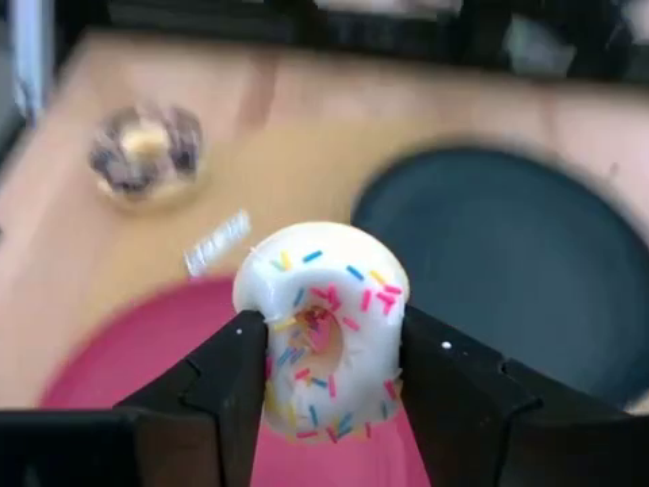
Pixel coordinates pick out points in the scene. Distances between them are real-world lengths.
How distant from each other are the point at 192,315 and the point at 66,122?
0.234m

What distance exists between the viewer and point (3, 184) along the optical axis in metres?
0.316

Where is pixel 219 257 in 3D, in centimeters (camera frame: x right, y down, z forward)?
(-7.0, 0.9, 28.7)

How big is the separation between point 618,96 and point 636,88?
0.078 ft

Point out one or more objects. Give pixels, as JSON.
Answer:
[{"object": "small clear wrapper", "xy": [218, 244]}, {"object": "ring", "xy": [371, 341]}]

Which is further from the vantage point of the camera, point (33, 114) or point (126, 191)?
point (33, 114)

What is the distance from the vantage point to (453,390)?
76mm

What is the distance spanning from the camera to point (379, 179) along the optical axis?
0.318 metres

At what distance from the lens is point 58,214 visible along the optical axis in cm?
30.6

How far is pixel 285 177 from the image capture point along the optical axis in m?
0.340

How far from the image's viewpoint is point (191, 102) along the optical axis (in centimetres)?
38.7

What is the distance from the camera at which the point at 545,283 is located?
297 millimetres

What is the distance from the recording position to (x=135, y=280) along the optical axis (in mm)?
276

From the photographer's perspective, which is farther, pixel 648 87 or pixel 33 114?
pixel 648 87

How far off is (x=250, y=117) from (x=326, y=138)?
2.79 inches

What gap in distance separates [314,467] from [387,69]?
1.188 feet

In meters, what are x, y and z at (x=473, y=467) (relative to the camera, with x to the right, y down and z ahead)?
(0.023, 0.035, 0.070)
